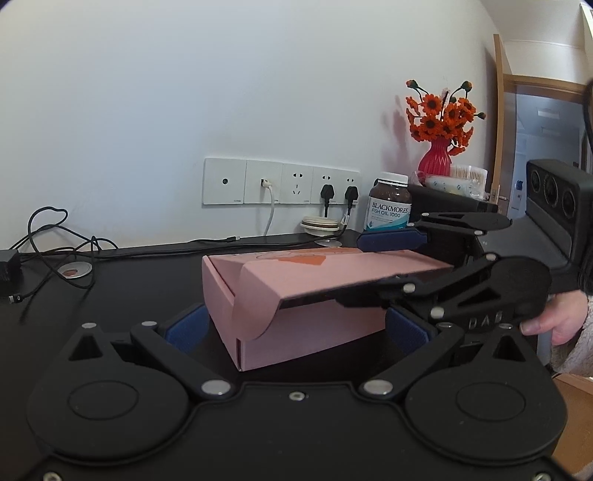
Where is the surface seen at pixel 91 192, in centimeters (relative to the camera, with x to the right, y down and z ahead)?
(-34.5, -8.3, 36.6)

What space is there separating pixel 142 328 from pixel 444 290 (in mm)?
146

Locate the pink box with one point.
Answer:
(321, 329)

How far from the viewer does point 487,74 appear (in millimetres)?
1160

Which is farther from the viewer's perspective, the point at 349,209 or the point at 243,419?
the point at 349,209

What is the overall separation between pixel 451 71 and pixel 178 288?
127.7cm

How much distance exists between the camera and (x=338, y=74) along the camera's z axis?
23.30 inches

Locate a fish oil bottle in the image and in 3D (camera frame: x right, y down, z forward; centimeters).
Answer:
(389,201), at (18.9, -8.2, 54.1)

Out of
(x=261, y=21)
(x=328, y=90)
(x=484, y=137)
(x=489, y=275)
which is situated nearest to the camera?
(x=489, y=275)

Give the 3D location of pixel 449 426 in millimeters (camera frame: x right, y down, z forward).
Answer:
(31, 37, 40)

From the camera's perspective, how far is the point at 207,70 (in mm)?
425

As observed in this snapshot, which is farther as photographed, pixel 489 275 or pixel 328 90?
pixel 328 90

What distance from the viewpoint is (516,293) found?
0.112 meters

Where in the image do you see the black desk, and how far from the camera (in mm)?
[129, 291], 284 mm

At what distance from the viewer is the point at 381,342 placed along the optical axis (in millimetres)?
256

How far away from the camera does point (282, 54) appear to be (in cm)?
49.8

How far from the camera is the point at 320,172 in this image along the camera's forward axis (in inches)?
24.92

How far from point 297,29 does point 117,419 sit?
0.693 m

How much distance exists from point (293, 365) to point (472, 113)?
2.475 feet

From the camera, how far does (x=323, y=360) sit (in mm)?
223
